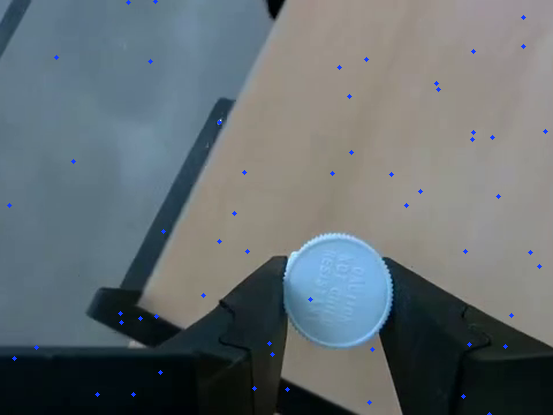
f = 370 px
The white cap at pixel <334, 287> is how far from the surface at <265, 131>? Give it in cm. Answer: Just about 10.1 centimeters.
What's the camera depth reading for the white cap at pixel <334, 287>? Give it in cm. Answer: Looks like 8.3 centimeters.
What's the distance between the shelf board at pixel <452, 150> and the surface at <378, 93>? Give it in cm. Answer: Somewhere around 4.0 centimeters.
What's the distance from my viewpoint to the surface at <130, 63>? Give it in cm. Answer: Roughly 110.9 centimeters from the viewpoint.
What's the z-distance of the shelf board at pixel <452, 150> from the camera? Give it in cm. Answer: Roughly 15.4 centimeters.
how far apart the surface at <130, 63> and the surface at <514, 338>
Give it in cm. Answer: I'd say 122.6 centimeters.
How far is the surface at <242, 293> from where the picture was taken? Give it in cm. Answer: The depth is 8.0 centimeters.
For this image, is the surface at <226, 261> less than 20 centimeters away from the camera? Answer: yep
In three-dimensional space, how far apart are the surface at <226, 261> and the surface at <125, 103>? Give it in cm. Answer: Around 106.8 centimeters.
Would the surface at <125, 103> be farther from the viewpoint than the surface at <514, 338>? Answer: yep
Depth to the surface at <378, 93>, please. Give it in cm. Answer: 16.2 centimeters from the camera.
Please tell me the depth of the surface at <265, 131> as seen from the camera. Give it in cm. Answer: The camera is 16.8 centimeters from the surface at <265, 131>.
